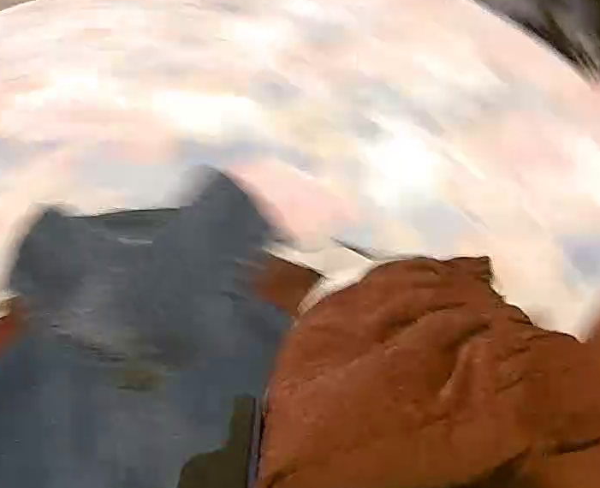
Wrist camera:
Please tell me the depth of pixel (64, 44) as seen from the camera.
713 mm
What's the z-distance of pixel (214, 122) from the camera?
484 mm
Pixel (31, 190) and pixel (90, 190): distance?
61 mm
